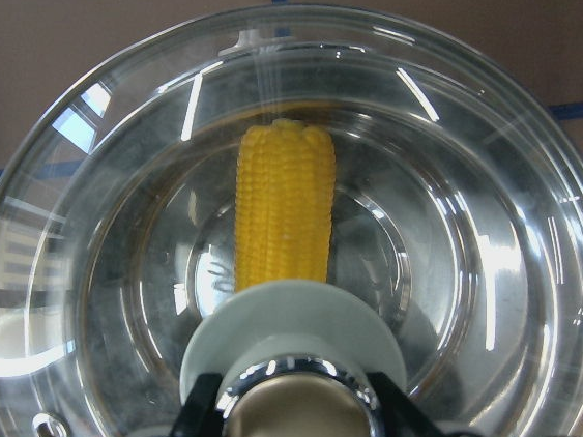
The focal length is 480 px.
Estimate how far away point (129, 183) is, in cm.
21.2
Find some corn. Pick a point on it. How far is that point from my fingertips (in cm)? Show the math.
Where the fingertips would meet: pixel (291, 396), depth ~ 16.0 cm
Corn: pixel (286, 172), depth ~ 22.8 cm
Ahead = object depth - fingertip depth = 22.8 - 16.0 = 6.8 cm
Right of the fingertips ~ 0.2 cm
Down from the fingertips ~ -8.1 cm
Straight-line distance = sqrt(ahead**2 + right**2 + down**2) = sqrt(6.8**2 + 0.2**2 + (-8.1)**2) = 10.6 cm
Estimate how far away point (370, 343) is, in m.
0.146
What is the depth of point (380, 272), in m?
0.295
